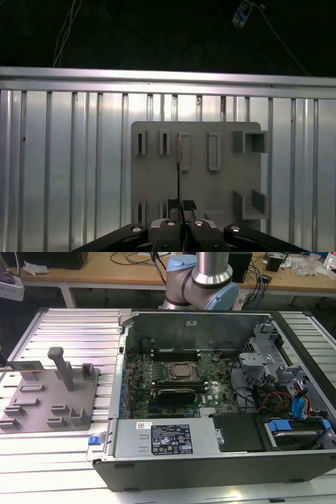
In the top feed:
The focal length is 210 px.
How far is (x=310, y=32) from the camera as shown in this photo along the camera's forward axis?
1.213m

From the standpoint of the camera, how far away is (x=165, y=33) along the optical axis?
46.21 inches

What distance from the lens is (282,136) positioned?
34.4 centimetres

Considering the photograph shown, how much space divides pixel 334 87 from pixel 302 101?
0.061 metres

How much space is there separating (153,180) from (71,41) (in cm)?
113.0

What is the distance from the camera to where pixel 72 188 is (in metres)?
0.327

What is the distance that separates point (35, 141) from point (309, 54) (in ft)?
4.739

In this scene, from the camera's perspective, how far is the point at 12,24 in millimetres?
1142

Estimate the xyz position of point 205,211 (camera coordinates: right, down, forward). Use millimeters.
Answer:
(61, 131, 327)

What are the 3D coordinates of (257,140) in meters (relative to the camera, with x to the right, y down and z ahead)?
(0.138, 0.017, 0.317)

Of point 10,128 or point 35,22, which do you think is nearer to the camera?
point 10,128

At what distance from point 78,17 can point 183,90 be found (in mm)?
1128

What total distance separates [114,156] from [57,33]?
3.727 ft

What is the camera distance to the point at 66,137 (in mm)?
327

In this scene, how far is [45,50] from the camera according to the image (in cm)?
114.6

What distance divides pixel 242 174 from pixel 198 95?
14.5cm

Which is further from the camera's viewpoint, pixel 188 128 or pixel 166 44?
pixel 166 44

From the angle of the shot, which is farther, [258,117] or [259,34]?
[259,34]

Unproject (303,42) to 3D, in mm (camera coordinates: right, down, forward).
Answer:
(803, -508, 1209)

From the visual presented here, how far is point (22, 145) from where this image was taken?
32.5cm

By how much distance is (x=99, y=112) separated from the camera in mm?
335

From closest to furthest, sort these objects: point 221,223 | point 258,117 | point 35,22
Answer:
point 221,223
point 258,117
point 35,22

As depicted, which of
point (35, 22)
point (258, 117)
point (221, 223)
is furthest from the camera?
point (35, 22)
